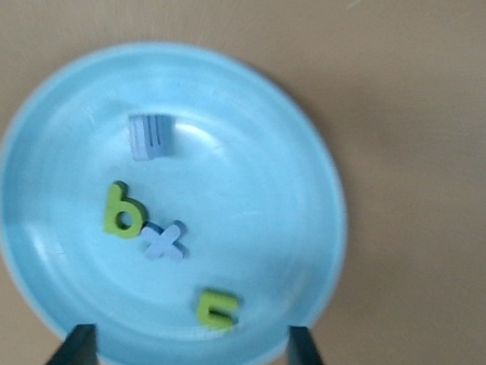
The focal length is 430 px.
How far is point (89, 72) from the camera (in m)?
0.220
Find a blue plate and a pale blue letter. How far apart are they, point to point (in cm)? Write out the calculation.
Blue plate: pixel (39, 291), depth ≈ 26.2 cm
Pale blue letter: pixel (151, 134), depth ≈ 23.5 cm
Difference across the image ≈ 11.9 cm
Depth difference = 26.2 - 23.5 = 2.7 cm
Distance = √(difference across the image² + depth difference²) = √(11.9² + 2.7²) = 12.2 cm
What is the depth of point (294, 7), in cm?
21.7
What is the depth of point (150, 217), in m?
0.257
